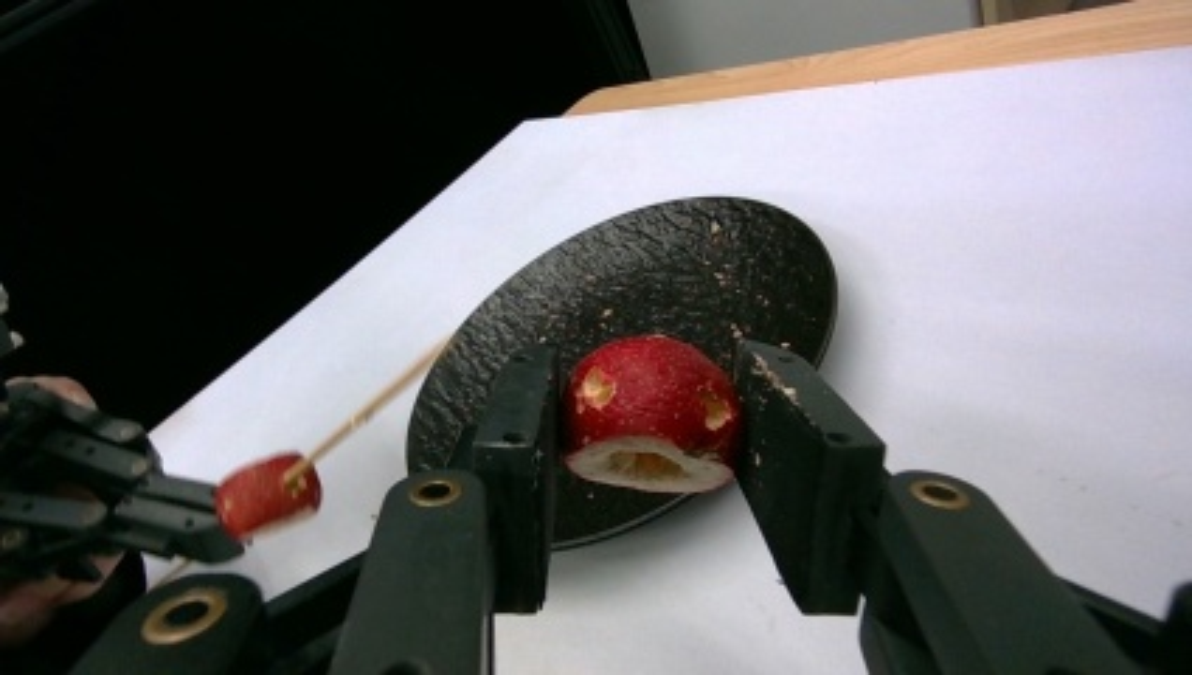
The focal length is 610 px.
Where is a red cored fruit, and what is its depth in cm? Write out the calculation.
Position in the image: (650, 395)
Opposite edges: (566, 413), (740, 413)
Span in the image = 740 - 566 = 174 px
Actual span ≈ 2.7 cm
Depth = focal length · actual span / span in the image = 610 · 2.7 / 174 = 9.5 cm
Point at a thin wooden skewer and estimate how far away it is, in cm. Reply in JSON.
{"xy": [378, 400], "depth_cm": 38.8}
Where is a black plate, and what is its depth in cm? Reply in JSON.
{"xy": [707, 271], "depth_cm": 29.3}
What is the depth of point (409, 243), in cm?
58.7
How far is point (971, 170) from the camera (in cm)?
27.4
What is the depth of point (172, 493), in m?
0.221
